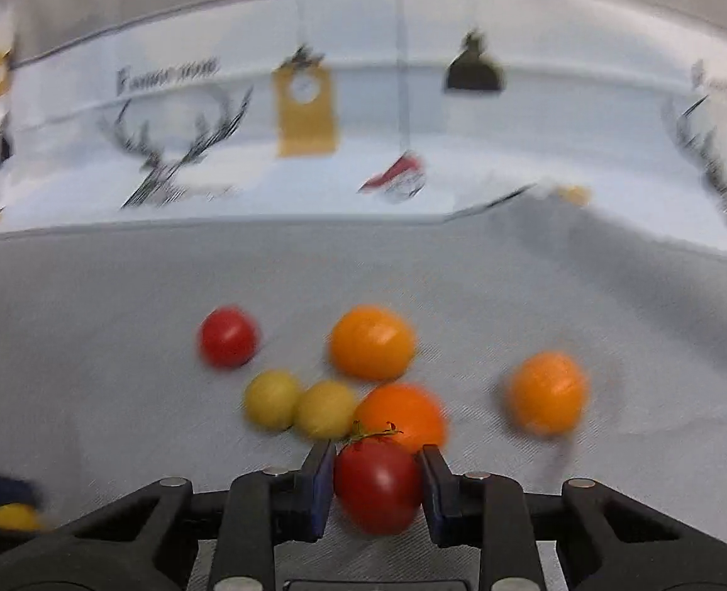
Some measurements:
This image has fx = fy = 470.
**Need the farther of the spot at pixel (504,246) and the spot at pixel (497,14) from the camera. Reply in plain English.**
The spot at pixel (497,14) is deeper.

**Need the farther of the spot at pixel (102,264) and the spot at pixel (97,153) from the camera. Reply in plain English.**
The spot at pixel (97,153) is deeper.

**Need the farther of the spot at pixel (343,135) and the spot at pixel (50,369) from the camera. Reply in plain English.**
The spot at pixel (343,135) is deeper.

